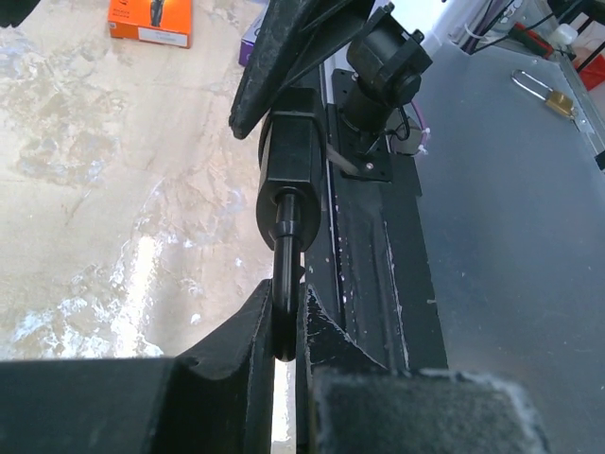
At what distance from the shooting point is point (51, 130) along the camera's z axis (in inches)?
15.24

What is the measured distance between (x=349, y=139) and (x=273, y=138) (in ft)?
1.209

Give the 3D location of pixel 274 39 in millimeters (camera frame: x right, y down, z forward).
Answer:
(-10, -59, 113)

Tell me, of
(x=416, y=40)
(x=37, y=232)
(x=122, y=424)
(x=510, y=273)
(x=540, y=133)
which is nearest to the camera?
(x=122, y=424)

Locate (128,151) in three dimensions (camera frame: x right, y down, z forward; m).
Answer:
(-0.198, -0.086, 0.402)

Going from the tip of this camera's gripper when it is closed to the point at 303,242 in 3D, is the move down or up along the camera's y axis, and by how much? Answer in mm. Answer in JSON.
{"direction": "up", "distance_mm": 20}

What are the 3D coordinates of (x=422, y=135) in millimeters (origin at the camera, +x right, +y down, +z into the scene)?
(166, -138, 538)

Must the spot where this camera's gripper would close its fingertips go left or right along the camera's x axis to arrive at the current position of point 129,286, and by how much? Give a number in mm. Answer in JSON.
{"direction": "left", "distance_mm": 157}

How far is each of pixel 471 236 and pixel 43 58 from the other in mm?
565

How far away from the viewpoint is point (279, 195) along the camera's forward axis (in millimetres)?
131

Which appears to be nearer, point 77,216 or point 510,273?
point 77,216

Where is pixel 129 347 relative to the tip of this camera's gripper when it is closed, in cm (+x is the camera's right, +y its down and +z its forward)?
(-14.5, 7.6, 16.5)

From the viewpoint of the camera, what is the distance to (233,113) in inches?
4.90

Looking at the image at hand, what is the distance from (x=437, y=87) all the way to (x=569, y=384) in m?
0.469

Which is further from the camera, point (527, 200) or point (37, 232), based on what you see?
point (527, 200)

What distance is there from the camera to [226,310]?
1.156ft

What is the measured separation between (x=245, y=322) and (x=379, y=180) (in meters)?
0.402

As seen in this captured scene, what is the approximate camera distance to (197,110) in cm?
45.7

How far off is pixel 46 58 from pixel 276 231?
46.9cm

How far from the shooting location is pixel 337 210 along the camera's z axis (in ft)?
1.451

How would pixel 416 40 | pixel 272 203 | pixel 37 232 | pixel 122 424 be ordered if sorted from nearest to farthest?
pixel 122 424
pixel 272 203
pixel 37 232
pixel 416 40

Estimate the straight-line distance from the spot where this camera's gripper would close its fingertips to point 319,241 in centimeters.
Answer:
27.3

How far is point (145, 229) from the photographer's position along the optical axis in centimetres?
36.6

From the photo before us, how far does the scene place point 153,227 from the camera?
1.214ft

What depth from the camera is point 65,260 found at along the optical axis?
33.1 centimetres

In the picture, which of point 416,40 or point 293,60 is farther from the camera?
point 416,40

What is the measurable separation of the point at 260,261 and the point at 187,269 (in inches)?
2.88
